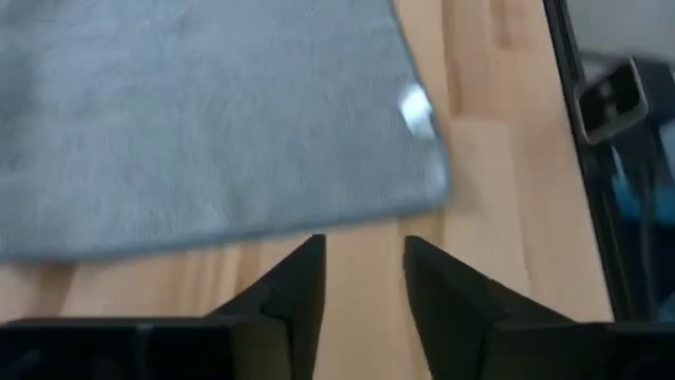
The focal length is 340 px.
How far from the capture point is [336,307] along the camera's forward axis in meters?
0.191

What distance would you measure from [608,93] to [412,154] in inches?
5.32

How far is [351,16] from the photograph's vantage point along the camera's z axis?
26.8 centimetres

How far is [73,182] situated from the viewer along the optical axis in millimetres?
201

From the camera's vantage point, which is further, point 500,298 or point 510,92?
point 510,92

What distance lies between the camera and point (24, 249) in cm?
18.5

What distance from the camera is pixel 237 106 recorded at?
230mm

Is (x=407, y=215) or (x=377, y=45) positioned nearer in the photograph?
(x=407, y=215)

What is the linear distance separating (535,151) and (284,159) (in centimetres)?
17.6

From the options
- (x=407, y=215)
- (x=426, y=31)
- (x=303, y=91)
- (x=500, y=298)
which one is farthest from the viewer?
(x=426, y=31)

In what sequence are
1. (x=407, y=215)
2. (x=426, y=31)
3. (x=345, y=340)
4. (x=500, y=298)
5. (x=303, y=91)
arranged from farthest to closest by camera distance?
(x=426, y=31)
(x=303, y=91)
(x=407, y=215)
(x=345, y=340)
(x=500, y=298)

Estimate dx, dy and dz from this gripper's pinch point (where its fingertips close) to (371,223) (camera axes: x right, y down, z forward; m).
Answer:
(0.009, 0.000, 0.101)

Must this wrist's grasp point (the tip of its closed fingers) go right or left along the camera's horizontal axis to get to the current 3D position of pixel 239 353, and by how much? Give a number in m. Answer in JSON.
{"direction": "left", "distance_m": 0.020}

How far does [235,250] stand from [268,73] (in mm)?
127

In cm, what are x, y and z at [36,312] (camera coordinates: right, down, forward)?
(-15.7, 6.2, 17.5)

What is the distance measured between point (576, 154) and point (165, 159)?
0.920 feet

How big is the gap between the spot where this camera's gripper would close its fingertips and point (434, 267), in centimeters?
3.2

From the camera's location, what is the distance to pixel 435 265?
0.081m

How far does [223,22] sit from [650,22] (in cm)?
36.4

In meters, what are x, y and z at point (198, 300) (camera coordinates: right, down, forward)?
(-0.077, 0.059, 0.185)

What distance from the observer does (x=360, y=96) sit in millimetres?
242

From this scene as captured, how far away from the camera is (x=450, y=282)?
0.236 ft

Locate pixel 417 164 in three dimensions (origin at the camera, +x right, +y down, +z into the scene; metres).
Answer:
(0.051, -0.019, 0.228)

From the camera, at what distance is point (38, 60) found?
22.7 centimetres

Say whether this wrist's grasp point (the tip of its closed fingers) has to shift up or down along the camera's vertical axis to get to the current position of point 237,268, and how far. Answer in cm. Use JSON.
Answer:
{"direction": "down", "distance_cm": 2.4}

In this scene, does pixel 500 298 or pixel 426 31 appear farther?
pixel 426 31

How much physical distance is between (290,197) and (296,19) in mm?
146
